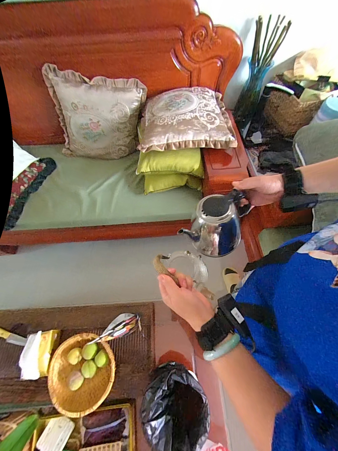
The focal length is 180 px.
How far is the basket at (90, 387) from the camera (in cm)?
62.5
